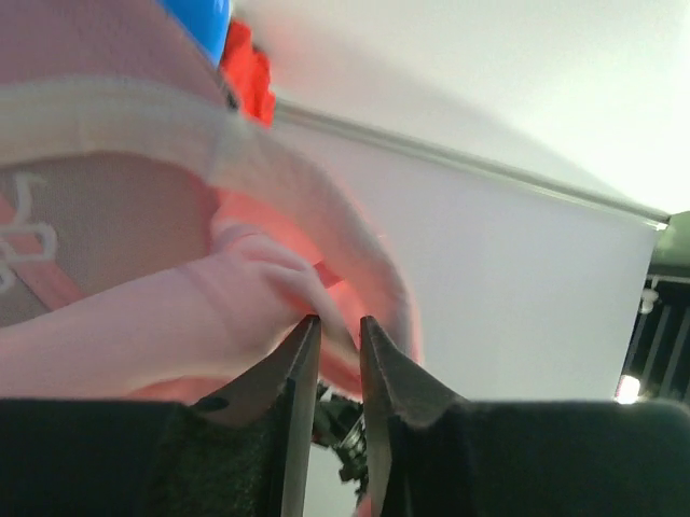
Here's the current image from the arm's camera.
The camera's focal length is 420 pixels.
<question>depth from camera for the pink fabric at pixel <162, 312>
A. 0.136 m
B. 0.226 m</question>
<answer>A</answer>
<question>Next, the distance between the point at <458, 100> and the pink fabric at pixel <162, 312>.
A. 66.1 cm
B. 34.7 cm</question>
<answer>A</answer>
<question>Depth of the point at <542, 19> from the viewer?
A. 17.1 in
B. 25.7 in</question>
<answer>A</answer>
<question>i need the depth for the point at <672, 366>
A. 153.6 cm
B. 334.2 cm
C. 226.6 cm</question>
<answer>C</answer>
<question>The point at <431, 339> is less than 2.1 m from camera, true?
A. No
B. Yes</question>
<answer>B</answer>
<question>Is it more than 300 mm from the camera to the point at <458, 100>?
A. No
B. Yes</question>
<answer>B</answer>
